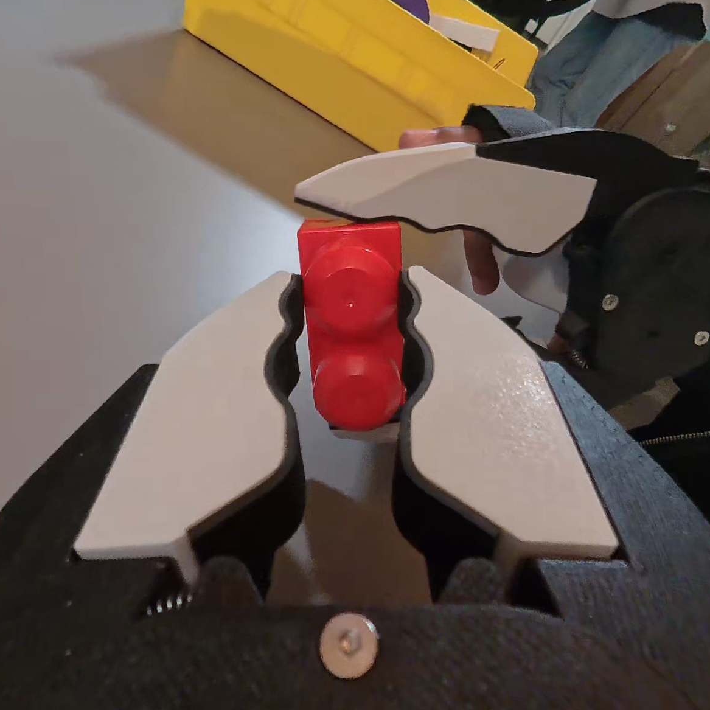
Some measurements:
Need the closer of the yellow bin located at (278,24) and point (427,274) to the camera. Point (427,274) is nearer the lens.
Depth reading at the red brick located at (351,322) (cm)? It's 13.6 cm away.
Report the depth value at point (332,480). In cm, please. Depth: 20.2 cm.
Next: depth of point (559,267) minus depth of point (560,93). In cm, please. Estimated -172.4 cm.
